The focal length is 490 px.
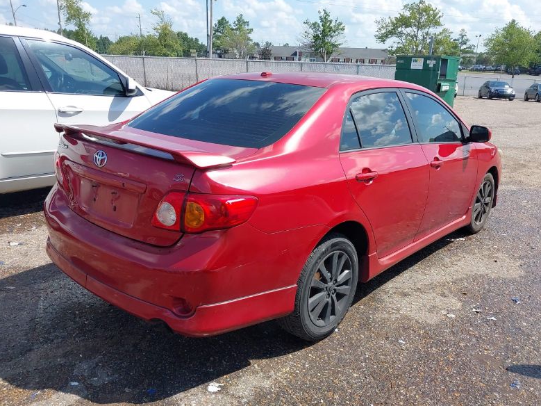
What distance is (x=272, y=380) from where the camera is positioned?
2.81 m

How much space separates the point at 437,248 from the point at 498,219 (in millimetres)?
1543

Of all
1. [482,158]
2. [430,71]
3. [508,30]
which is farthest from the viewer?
[508,30]

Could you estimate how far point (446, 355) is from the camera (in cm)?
313

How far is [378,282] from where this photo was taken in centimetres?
418

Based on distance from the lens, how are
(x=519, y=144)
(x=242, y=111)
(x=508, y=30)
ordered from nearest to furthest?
(x=242, y=111)
(x=519, y=144)
(x=508, y=30)

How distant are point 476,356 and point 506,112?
72.1 ft

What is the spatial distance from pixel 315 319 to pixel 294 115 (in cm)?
129

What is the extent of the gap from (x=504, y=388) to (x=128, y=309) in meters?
2.20

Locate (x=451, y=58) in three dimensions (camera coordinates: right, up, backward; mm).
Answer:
(5848, 4690, -15663)

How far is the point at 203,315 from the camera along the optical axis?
96.9 inches

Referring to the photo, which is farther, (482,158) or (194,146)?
(482,158)

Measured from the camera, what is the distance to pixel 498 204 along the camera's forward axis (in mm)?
6713

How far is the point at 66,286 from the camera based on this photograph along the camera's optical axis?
3818 mm

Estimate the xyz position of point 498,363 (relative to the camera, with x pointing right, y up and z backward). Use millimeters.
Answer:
(1446, -1020, -3063)

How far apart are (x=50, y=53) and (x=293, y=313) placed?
4353 mm

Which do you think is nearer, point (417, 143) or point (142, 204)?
point (142, 204)

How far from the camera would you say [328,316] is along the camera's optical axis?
10.5ft

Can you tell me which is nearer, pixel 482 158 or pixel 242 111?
pixel 242 111

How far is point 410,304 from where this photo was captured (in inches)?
150

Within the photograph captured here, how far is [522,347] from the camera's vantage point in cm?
327

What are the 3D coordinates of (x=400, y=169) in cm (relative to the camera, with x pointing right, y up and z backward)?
(95, 24, -353)

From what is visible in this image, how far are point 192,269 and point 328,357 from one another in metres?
1.19
